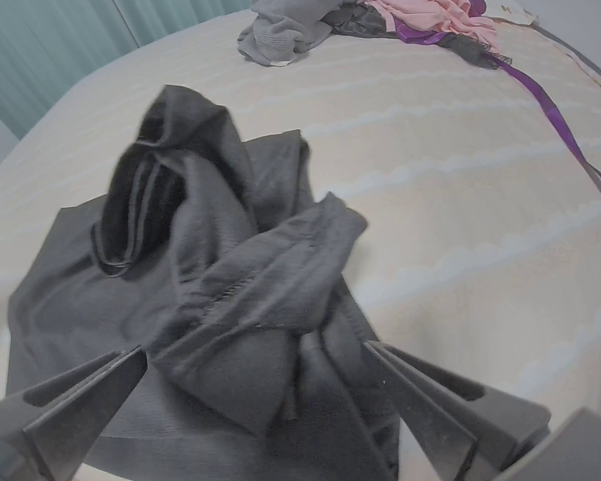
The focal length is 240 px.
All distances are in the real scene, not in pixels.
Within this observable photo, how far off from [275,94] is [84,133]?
0.38 metres

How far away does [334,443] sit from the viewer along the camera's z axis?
0.09 m

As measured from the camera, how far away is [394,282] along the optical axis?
13.3cm

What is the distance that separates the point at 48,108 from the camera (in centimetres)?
103.6

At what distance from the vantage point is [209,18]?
3.204 feet

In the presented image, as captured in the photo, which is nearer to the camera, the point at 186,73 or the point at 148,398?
the point at 148,398

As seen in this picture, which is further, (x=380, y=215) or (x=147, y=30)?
(x=147, y=30)

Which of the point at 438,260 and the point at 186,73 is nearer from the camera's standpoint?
the point at 438,260

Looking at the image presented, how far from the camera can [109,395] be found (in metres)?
0.05

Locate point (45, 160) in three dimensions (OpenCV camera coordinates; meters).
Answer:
(-0.515, -0.166, 0.291)

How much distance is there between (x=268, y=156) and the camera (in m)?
0.18

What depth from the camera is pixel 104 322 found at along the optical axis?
0.11 m

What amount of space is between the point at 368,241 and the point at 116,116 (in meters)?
0.46

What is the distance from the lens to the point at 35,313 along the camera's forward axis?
0.11m

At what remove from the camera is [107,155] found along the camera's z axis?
0.24 meters

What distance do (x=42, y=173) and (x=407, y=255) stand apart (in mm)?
562

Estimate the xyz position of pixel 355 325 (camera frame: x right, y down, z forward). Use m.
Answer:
(0.029, 0.043, 0.119)

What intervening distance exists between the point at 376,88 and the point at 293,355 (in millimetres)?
275

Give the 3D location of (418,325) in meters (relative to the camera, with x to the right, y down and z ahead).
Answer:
(0.063, 0.044, 0.119)

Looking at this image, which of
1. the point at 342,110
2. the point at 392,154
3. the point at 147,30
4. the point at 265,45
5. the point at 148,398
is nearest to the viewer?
the point at 148,398

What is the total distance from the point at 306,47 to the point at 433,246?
1.222ft

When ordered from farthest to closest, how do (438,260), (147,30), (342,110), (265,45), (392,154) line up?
(147,30), (265,45), (342,110), (392,154), (438,260)

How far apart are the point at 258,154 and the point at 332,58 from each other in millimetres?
241
